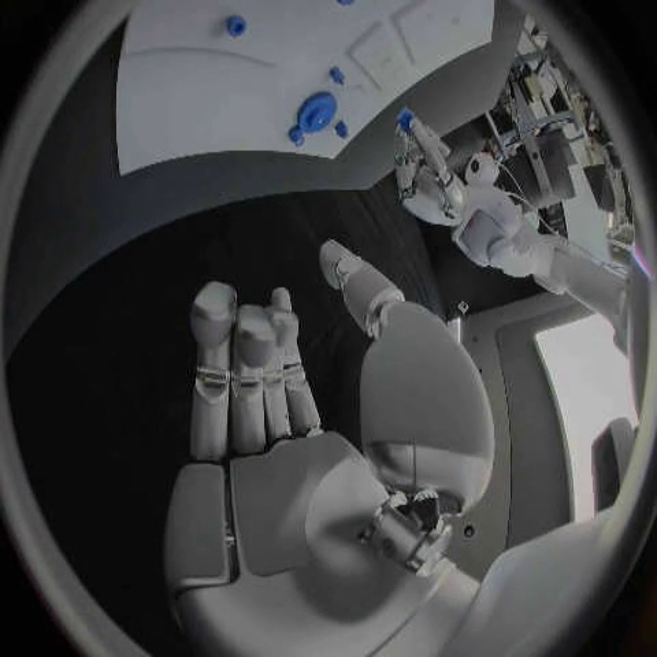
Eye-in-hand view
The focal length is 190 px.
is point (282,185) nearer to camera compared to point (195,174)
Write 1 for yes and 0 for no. 0
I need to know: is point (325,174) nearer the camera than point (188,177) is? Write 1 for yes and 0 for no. 0
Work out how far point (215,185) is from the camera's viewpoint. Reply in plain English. Depth: 0.227 m.
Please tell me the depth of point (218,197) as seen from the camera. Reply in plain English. Close to 0.260 m.
